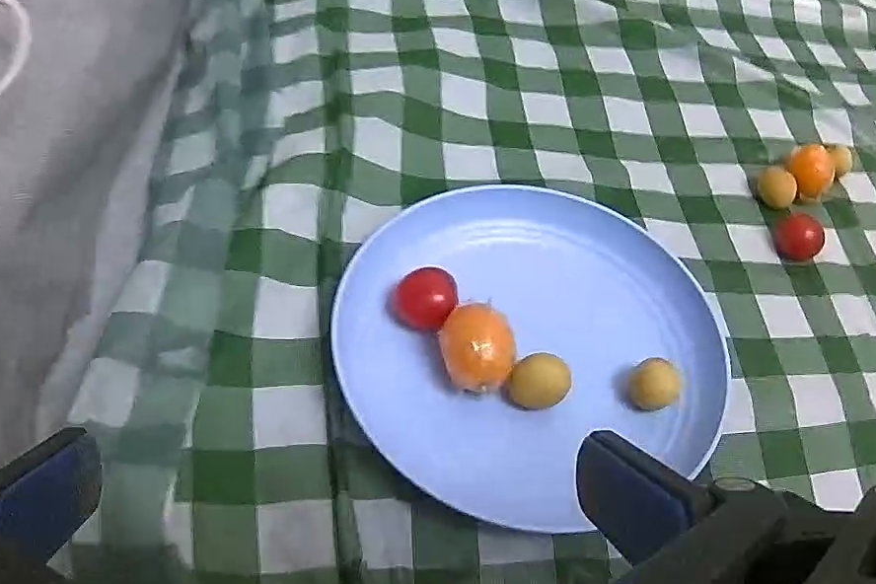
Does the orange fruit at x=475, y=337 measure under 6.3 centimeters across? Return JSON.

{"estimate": true}

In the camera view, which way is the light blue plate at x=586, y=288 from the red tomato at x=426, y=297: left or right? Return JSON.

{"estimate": "right"}

